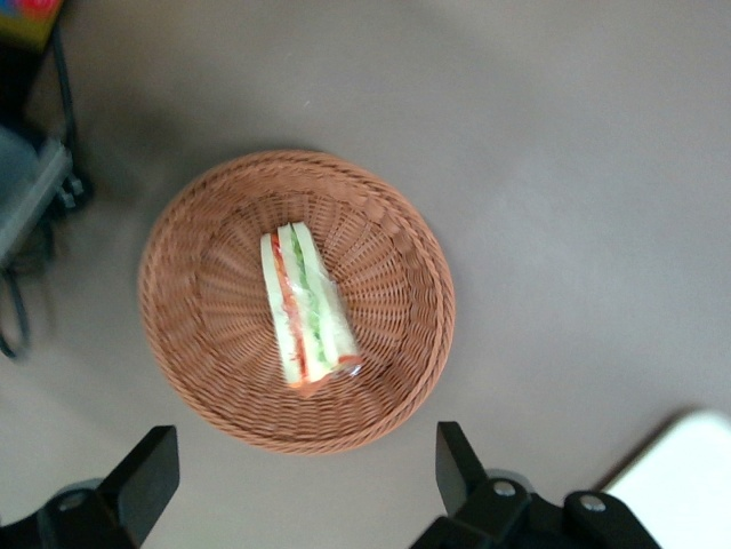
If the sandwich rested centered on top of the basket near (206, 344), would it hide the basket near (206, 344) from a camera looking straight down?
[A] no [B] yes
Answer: A
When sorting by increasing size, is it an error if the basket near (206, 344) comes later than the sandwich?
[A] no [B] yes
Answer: A
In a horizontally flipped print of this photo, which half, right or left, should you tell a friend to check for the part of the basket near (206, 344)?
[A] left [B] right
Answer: B
